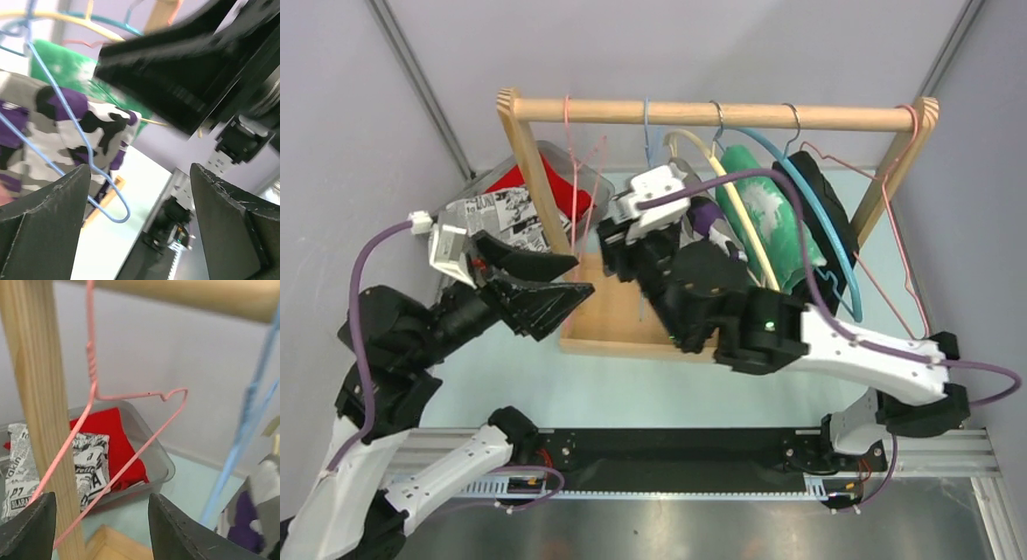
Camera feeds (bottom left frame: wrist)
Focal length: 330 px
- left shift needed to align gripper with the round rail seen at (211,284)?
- No.
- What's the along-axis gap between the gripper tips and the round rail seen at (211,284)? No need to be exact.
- About 0.09m along the axis.
